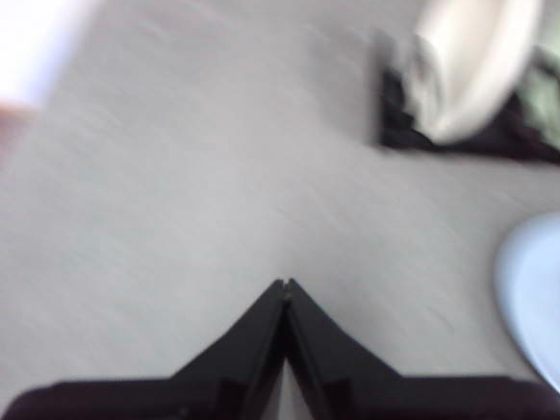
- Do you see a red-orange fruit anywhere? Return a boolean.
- false
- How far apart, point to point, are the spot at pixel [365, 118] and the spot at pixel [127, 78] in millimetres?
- Straight line: 324mm.
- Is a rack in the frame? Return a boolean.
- true
